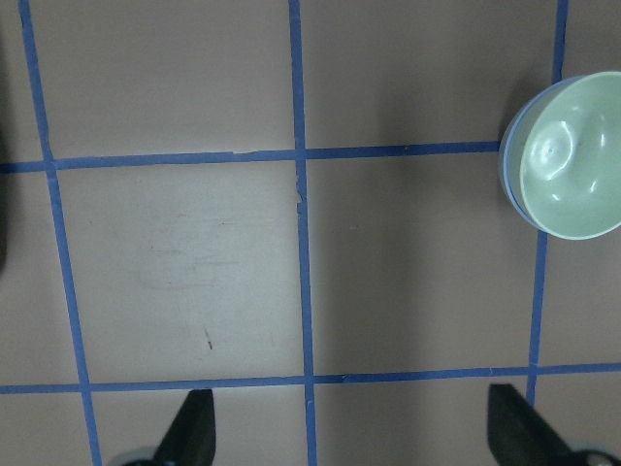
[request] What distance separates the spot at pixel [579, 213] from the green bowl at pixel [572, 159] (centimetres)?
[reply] 5.3 cm
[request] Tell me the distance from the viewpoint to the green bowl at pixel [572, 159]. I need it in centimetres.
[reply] 42.4 cm
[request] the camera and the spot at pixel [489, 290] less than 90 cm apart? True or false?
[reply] true
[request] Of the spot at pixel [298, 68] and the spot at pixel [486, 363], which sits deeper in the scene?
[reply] the spot at pixel [486, 363]
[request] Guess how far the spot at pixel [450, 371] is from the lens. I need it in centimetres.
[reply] 48.3 cm
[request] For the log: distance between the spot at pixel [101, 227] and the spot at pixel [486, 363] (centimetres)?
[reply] 42.2 cm
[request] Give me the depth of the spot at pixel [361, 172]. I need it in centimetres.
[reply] 43.5 cm
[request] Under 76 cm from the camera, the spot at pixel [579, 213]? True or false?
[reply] true
